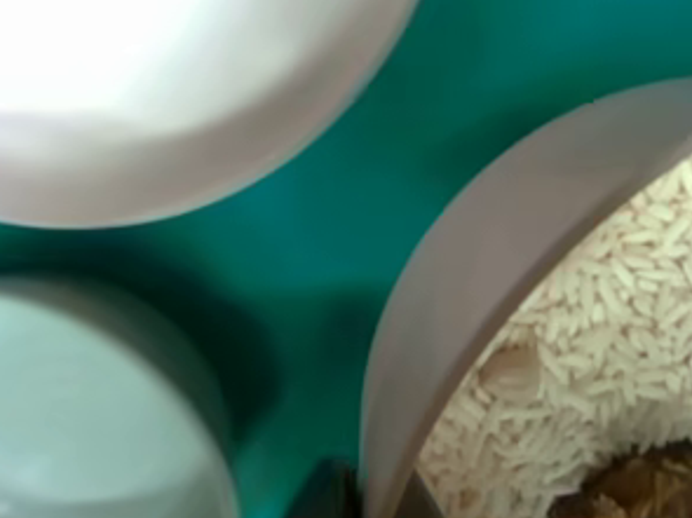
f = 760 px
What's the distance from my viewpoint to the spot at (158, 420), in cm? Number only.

23.3

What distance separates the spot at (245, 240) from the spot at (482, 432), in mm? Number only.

110

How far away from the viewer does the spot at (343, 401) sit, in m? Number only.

0.228

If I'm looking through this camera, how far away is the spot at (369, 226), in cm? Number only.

21.1

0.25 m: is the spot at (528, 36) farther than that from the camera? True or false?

false

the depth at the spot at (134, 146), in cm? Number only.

20.2

